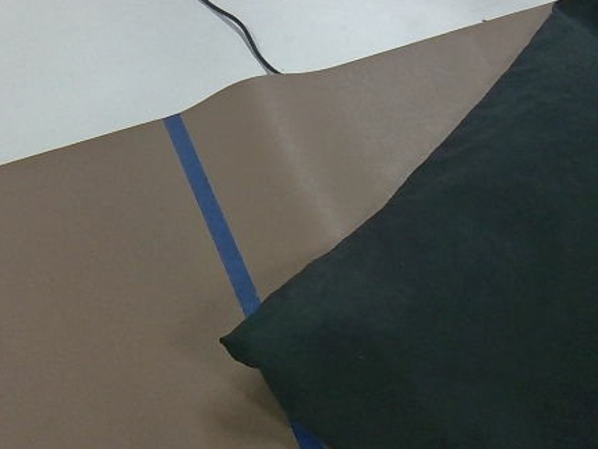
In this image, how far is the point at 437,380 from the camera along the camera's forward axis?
11.64 inches

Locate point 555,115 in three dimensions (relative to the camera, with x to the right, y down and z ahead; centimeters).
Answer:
(15.8, -6.7, 38.1)

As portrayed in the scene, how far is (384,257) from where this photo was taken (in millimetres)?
321

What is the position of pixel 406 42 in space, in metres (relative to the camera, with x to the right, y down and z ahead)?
(0.095, -0.162, 0.562)

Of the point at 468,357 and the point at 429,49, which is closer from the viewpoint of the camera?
the point at 468,357

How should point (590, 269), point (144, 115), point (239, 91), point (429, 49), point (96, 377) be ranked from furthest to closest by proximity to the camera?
point (144, 115) > point (429, 49) > point (239, 91) > point (590, 269) > point (96, 377)

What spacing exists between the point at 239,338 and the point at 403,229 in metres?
0.106

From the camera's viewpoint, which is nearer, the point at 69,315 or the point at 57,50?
the point at 69,315

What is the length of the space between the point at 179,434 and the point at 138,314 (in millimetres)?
64

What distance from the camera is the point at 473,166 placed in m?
0.358

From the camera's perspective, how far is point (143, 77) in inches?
21.03

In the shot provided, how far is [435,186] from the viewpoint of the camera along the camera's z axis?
350mm

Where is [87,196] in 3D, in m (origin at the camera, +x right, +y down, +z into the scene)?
(-0.115, -0.015, 0.352)

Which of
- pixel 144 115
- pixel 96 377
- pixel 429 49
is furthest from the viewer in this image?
pixel 144 115

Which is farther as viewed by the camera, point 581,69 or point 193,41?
point 193,41

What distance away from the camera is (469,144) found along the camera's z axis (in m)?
0.368

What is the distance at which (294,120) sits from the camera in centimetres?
38.1

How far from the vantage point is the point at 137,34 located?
1.834ft

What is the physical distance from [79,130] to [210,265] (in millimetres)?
232

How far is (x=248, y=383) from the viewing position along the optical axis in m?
0.301

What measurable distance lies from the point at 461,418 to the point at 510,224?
0.368 ft

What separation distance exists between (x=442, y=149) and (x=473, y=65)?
76 millimetres

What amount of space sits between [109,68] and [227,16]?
11.4 cm
